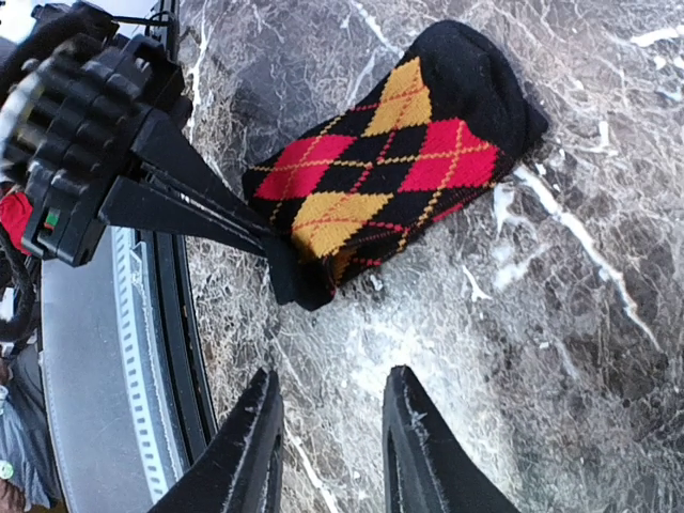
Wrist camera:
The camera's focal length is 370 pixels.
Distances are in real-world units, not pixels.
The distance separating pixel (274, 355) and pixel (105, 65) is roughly 16.4 centimetres.
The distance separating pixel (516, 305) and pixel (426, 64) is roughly 11.3 centimetres.
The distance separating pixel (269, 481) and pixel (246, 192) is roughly 16.0 centimetres.
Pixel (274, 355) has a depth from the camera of 19.6 centimetres.
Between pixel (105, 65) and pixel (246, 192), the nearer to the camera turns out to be pixel (105, 65).
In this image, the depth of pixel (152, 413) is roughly 25.7 centimetres.
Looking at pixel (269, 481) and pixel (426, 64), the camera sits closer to pixel (269, 481).
